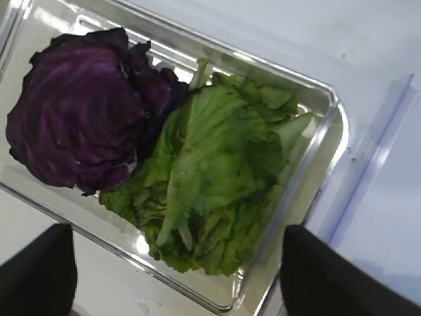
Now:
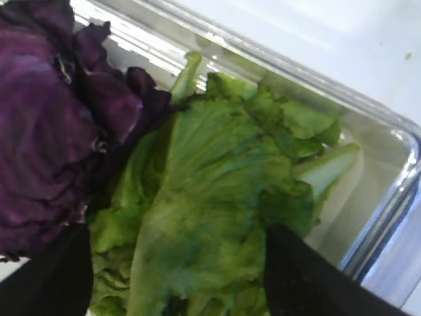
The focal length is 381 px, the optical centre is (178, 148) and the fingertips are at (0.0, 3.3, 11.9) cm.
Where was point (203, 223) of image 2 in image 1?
[212, 165]
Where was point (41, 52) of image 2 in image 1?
[109, 60]
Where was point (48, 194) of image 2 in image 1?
[115, 143]
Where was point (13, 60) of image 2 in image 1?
[93, 66]
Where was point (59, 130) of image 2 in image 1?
[121, 105]
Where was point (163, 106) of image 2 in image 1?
[184, 91]
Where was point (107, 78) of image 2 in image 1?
[148, 74]
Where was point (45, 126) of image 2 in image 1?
[113, 103]
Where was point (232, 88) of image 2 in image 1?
[228, 80]
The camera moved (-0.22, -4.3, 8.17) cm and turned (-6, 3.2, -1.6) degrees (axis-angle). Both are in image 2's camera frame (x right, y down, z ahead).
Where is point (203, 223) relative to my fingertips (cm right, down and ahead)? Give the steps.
Same point in image 1: (212, 165)
Lens distortion: small
With the camera's turn undone = (212, 165) rotated by (6, -3.2, 1.6) degrees = (191, 126)
Parallax in y = 126 - 223 = -97 px
Pixels from centre = 126 - 148 = -22 px
Depth = (focal length · move down - pixels from centre · move ahead) / parallax = (381 · (-4.3) - (-22) · 8.17) / (-97) = (-1638.3 - (-179.74)) / (-97) = -1458.56 / (-97) = 15.0 cm
Right of the camera = (x - centre x) · depth / focal length = (203 - 178) · 15.0 / 381 = 1.0 cm
Down from the camera = (y - centre y) · depth / focal length = (223 - 148) · 15.0 / 381 = 3.0 cm
Offset = (right, down, depth) - fingertips = (1.0, 3.0, 15.0) - (0.0, 3.3, 11.9) = (1.0, -0.3, 3.1) cm
Between the fingers? no
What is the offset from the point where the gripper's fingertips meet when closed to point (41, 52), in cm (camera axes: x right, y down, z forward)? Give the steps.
Same point in image 1: (109, 60)
Lens distortion: small
With the camera's turn undone = (109, 60) rotated by (6, -3.2, 1.6) degrees = (87, 13)
Parallax in x = 87 - 41 = 46 px
Pixels from centre = 87 - 178 = -91 px
Depth = (focal length · move right - pixels from centre · move ahead) / parallax = (381 · (-0.22) - (-91) · 8.17) / 46 = (-83.82 - (-743.47)) / 46 = 659.65 / 46 = 14.3 cm
Right of the camera = (x - centre x) · depth / focal length = (41 - 178) · 14.3 / 381 = -5.1 cm
Down from the camera = (y - centre y) · depth / focal length = (52 - 148) · 14.3 / 381 = -3.6 cm
Offset = (right, down, depth) - fingertips = (-5.1, -3.6, 14.3) - (0.0, 3.3, 11.9) = (-5.1, -6.9, 2.4) cm
Between the fingers? no
